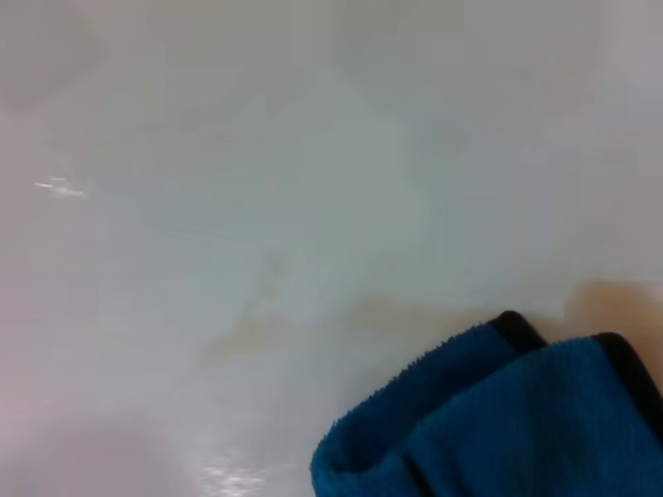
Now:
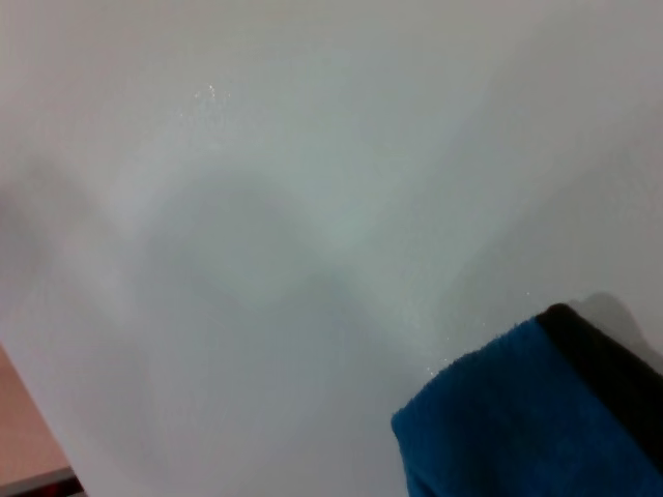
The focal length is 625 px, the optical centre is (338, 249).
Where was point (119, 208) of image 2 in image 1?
out of view
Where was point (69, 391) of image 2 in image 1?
out of view
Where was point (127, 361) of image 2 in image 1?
out of view
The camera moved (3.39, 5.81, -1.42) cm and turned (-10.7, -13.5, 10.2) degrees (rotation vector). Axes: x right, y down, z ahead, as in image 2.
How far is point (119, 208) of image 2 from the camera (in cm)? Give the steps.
Same point in image 1: out of view, so can't triangulate
Estimated depth ≈ 24.6 cm
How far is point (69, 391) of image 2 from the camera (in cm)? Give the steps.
Same point in image 1: out of view, so can't triangulate
Estimated depth ≈ 24.9 cm
